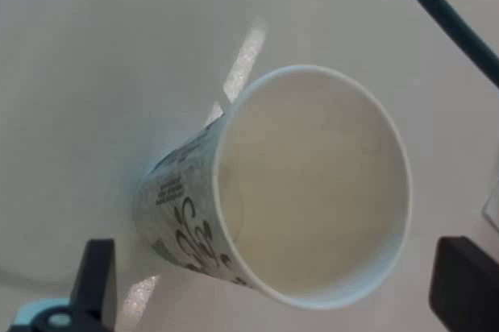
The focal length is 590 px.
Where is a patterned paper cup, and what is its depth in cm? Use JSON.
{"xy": [291, 184], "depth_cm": 27.5}
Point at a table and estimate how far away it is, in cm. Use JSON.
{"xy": [32, 140], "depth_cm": 28.9}
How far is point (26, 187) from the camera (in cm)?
28.5
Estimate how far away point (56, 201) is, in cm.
29.0
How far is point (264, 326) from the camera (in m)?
0.330
